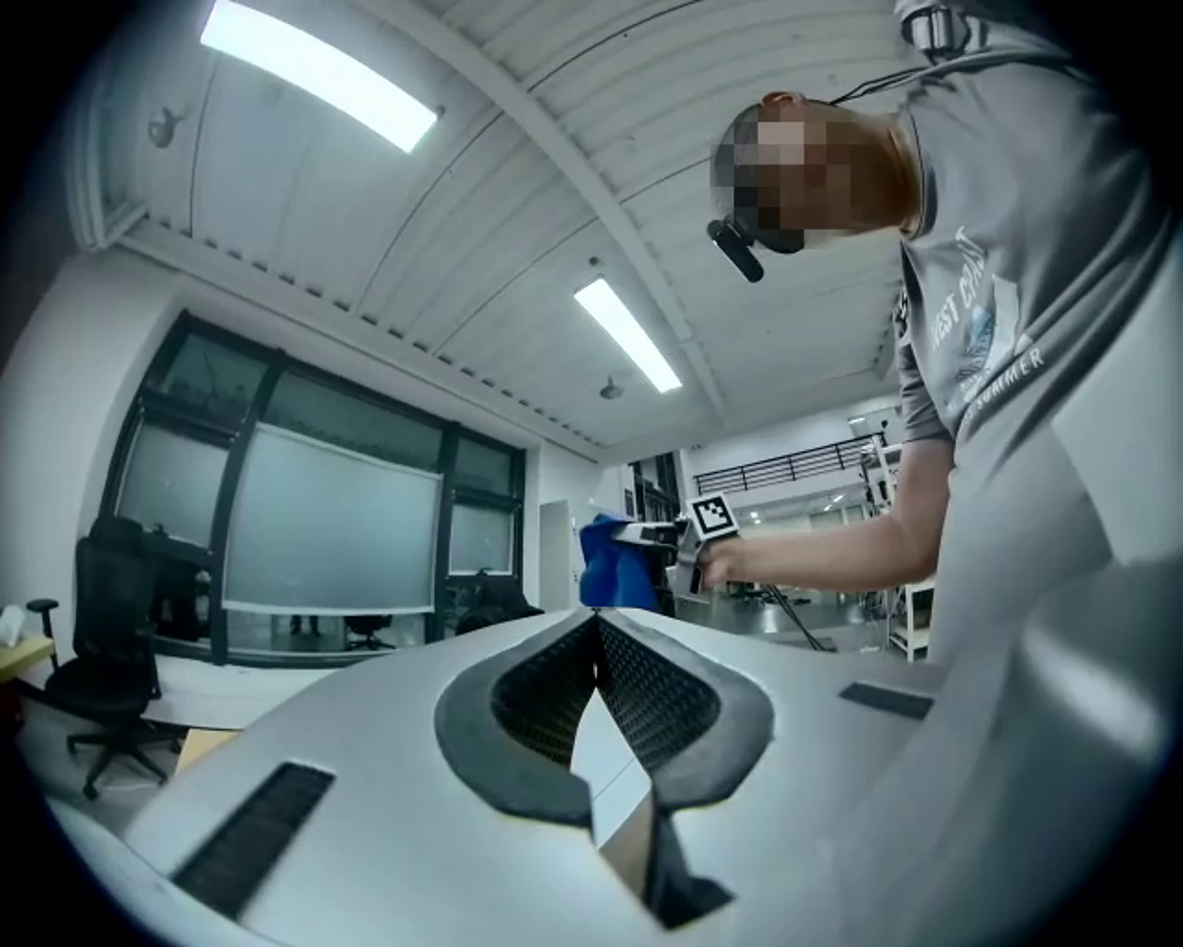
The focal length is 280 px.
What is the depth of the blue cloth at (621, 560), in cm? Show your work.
Actual size ≈ 9.2 cm
Endpoints: (587, 562), (646, 560)
Size in pixels = √((646 − 587)² + (562 − 560)²) = 59 px
Depth = focal length × actual size ÷ size in pixels = 280 × 9.2 ÷ 59 = 43.7 cm
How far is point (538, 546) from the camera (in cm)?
288.6
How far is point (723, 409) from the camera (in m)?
2.990
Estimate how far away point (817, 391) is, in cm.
263.3
